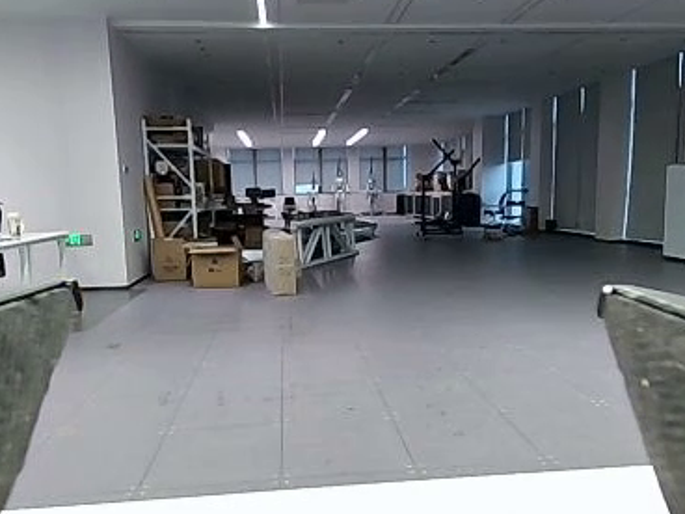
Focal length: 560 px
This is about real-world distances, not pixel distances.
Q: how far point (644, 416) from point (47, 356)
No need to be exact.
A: Approximately 0.09 m
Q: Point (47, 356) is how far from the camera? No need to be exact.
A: Approximately 0.09 m
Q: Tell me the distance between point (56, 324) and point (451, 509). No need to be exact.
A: Approximately 0.46 m
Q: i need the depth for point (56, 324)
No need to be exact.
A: Approximately 0.10 m
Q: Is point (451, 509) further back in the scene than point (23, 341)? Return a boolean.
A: True
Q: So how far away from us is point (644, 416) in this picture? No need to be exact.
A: Approximately 0.08 m
